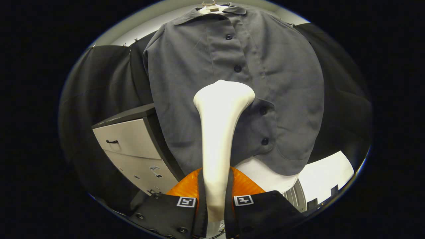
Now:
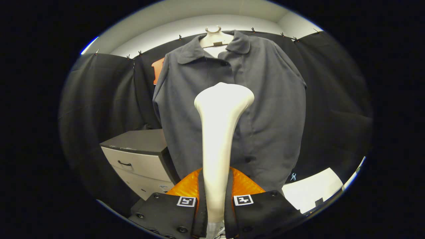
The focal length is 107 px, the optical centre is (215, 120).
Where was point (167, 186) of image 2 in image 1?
[158, 168]
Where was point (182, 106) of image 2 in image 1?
[175, 54]
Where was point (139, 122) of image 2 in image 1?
[136, 104]
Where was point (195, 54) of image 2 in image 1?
[191, 16]
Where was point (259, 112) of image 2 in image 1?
[266, 57]
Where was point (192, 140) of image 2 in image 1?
[185, 90]
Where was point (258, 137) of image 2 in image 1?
[270, 84]
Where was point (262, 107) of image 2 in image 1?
[268, 53]
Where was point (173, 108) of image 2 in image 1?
[165, 58]
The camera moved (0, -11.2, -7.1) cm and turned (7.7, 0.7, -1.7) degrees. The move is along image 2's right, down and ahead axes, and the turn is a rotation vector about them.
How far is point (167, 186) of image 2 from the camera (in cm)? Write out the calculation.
Match in image 1: (158, 168)
Lens distortion: too large to triangulate
Estimated depth ≈ 34.5 cm
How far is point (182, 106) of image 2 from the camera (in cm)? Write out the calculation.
Match in image 1: (175, 54)
Lens distortion: too large to triangulate
Estimated depth ≈ 28.7 cm
